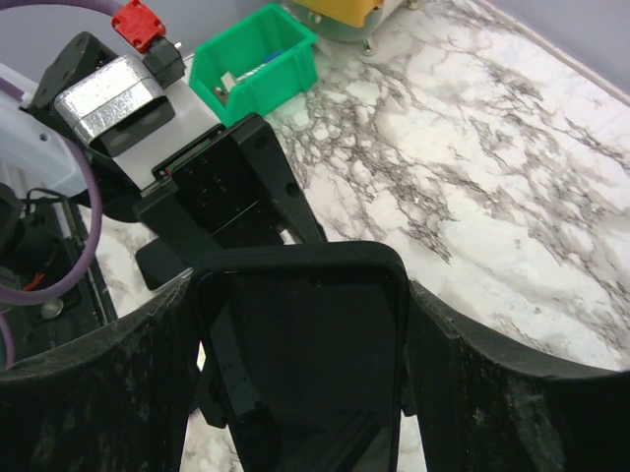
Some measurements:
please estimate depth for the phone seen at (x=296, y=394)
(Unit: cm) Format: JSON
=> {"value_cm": 14.7}
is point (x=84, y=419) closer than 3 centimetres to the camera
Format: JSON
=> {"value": false}
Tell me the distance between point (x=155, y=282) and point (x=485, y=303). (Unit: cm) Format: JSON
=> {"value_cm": 39.9}
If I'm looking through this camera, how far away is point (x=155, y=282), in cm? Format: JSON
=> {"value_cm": 49.1}
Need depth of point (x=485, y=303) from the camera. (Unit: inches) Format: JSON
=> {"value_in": 16.7}
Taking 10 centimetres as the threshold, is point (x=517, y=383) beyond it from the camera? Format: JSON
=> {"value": false}
